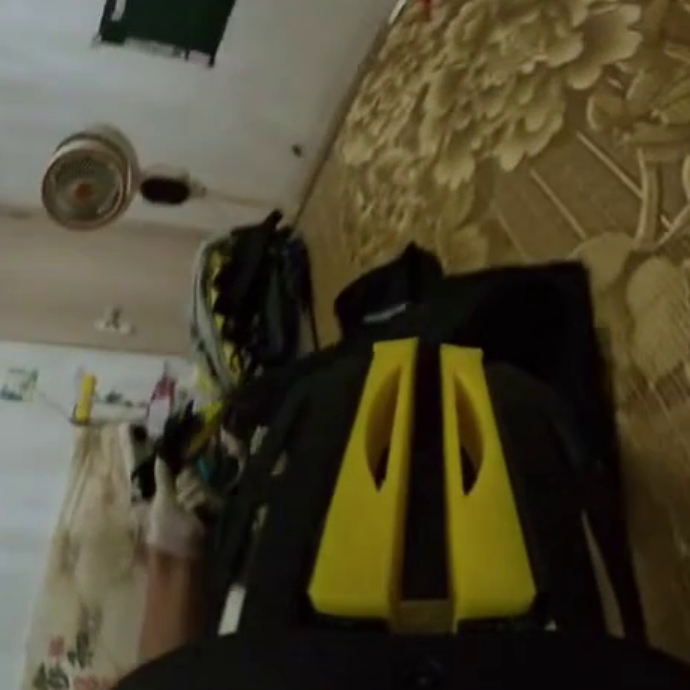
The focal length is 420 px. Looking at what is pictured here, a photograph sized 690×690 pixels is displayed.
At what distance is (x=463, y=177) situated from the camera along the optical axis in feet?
1.378

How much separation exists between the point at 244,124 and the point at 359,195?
2105mm

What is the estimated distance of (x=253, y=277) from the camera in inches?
30.14

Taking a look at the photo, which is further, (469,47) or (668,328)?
(469,47)

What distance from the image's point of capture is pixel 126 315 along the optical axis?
2.293 metres

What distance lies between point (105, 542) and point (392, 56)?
6.159 ft

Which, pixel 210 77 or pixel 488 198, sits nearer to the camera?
pixel 488 198

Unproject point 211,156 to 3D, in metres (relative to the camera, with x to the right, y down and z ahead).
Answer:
(-0.870, -1.166, 2.479)

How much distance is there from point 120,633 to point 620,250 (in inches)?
74.69

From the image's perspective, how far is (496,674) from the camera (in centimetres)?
4.1

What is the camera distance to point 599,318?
10.10 inches

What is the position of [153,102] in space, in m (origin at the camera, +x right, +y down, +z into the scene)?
(-1.156, -1.370, 2.118)

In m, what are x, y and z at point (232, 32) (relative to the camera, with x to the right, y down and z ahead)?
(-0.681, -1.662, 1.912)

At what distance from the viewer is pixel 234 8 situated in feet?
5.918

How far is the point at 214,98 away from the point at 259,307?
2.074 m

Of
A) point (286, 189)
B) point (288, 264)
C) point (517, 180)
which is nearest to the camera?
point (517, 180)

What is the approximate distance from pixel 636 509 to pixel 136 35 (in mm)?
2716

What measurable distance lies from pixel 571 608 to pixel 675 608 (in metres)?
0.236

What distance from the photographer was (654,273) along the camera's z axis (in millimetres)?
218

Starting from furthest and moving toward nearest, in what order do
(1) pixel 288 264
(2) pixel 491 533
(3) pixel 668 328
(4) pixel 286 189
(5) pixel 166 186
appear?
1. (4) pixel 286 189
2. (5) pixel 166 186
3. (1) pixel 288 264
4. (3) pixel 668 328
5. (2) pixel 491 533

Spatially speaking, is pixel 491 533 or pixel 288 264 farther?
pixel 288 264

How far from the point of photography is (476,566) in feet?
0.199

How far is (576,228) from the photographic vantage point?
0.280 m
